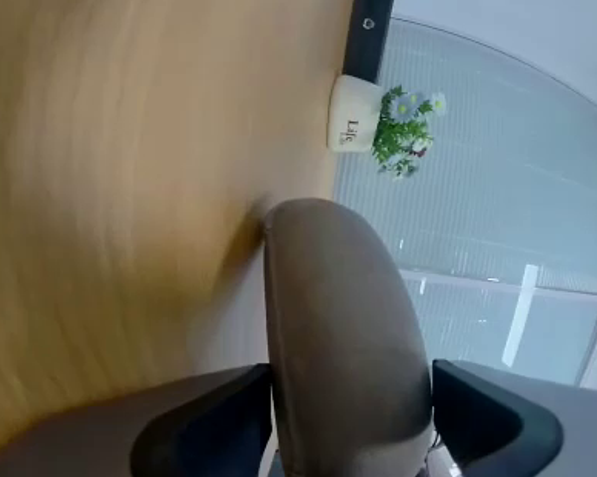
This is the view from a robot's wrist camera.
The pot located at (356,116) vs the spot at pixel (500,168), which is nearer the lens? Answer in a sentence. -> I'd say the pot located at (356,116).
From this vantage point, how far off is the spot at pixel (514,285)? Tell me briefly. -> About 0.706 m.
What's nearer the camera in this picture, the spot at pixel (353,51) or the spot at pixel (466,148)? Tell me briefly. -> Closer: the spot at pixel (353,51)
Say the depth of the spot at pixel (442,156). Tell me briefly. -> About 0.763 m from the camera.
